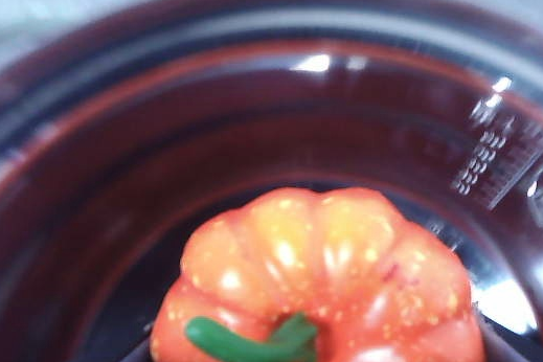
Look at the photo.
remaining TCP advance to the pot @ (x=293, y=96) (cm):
6
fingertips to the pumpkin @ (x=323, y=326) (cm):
3
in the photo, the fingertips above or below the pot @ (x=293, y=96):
below
